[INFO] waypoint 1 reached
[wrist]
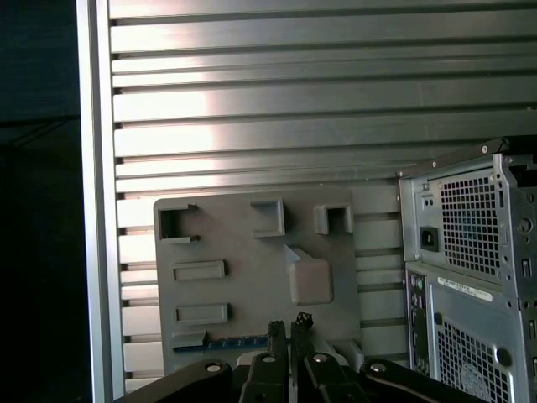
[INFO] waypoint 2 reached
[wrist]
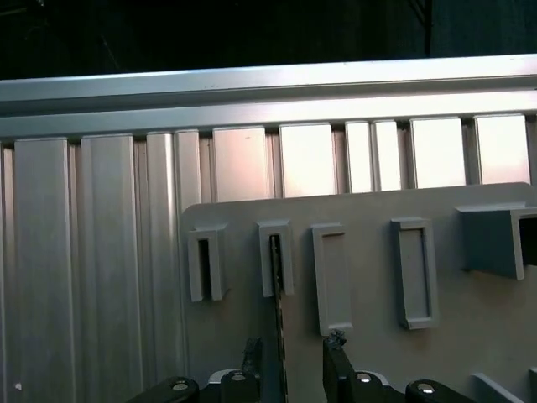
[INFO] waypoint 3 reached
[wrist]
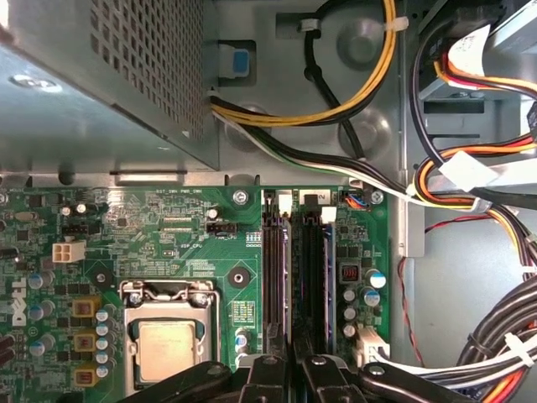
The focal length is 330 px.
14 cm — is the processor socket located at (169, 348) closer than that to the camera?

no

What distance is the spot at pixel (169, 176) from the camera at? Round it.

18 cm

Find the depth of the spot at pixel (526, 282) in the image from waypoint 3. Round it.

13 cm

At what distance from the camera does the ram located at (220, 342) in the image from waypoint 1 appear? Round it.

35 cm

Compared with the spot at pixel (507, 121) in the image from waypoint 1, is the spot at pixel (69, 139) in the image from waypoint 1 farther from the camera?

yes

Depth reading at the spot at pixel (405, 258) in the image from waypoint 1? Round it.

36 cm

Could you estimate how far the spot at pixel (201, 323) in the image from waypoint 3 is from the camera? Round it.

18 cm

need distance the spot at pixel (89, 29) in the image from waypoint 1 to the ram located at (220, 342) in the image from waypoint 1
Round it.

38 cm

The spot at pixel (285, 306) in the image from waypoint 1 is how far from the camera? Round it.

36 cm

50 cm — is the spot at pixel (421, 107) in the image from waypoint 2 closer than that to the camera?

yes

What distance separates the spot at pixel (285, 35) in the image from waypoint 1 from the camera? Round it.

38 cm

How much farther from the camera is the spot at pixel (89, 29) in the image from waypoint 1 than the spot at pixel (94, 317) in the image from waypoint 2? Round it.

18 cm

